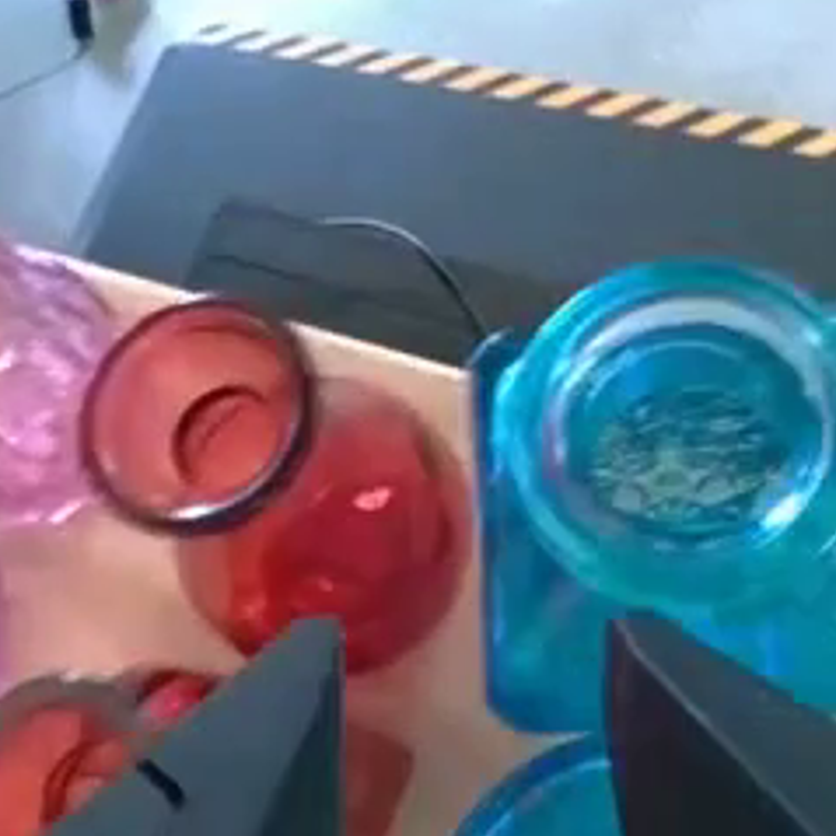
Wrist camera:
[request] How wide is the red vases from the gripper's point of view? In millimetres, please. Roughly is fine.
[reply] 56
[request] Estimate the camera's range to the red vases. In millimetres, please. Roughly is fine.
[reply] 184
